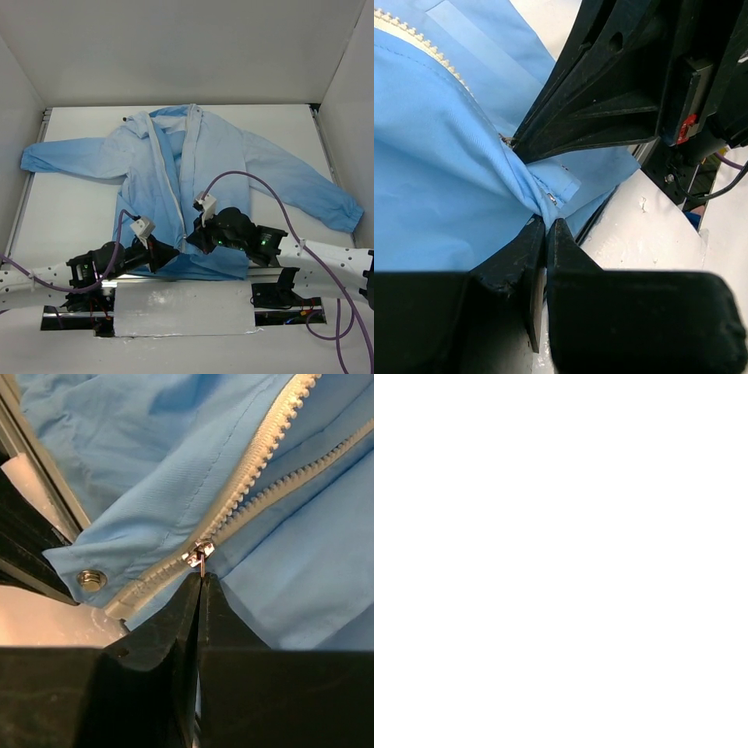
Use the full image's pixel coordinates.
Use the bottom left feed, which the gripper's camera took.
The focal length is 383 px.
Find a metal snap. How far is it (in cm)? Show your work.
Position in the image: (90, 579)
Edges: (78, 581), (106, 581)
Size in the image = 106 - 78 = 28 px
True size ≈ 1.0 cm
Distance = focal length × true size / size in the image = 383 × 1.0 / 28 = 13.7 cm
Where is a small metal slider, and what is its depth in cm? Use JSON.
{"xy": [201, 551], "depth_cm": 14.3}
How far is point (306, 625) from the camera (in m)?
0.18
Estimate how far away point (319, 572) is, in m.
0.18
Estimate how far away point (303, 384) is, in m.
0.12
